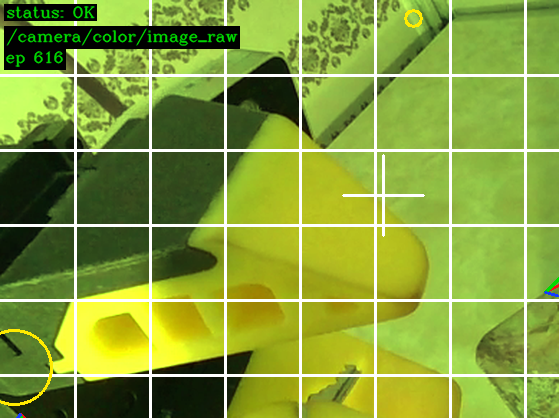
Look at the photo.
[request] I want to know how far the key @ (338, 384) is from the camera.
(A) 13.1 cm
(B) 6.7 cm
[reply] (A) 13.1 cm
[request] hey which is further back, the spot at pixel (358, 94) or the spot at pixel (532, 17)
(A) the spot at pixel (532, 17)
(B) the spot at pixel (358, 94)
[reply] (B) the spot at pixel (358, 94)
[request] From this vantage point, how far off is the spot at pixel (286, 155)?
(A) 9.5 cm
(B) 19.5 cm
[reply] (A) 9.5 cm
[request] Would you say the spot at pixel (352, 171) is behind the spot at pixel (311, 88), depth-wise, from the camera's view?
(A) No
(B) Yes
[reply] (A) No
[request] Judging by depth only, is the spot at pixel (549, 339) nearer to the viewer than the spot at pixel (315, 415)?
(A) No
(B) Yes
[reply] (A) No
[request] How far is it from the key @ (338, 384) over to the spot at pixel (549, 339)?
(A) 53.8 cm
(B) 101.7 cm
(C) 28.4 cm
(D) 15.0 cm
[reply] (D) 15.0 cm
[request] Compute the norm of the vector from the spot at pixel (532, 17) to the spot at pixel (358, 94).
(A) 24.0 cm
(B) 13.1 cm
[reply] (A) 24.0 cm
